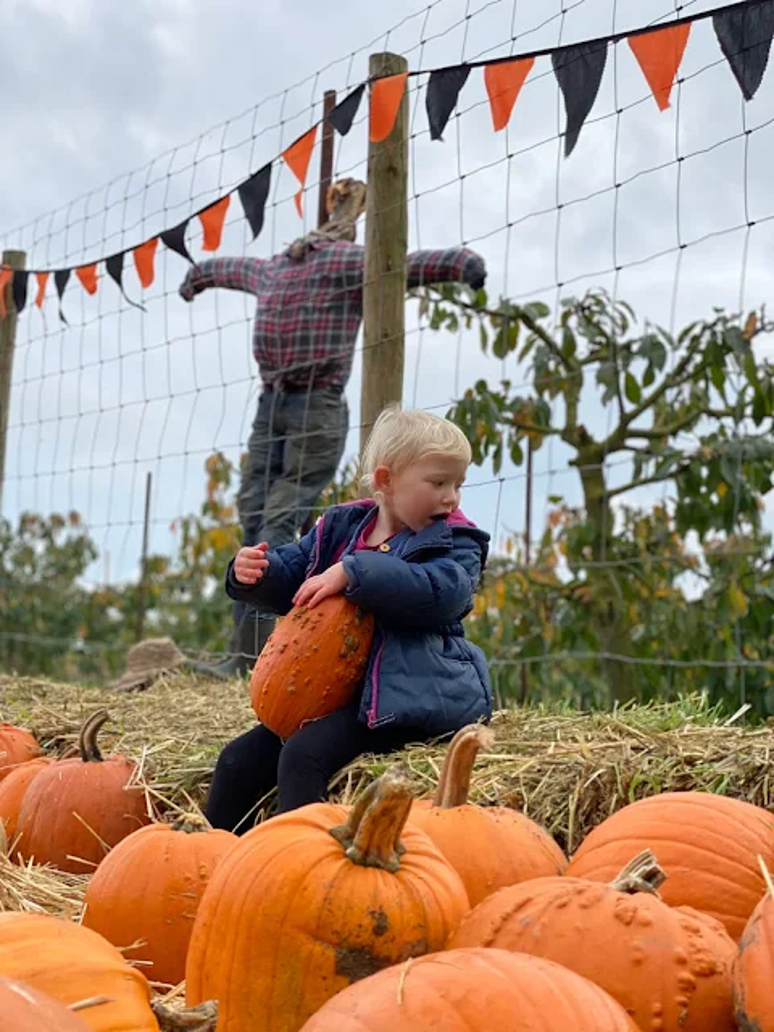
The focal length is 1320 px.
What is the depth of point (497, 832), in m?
2.07
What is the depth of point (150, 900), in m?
2.19
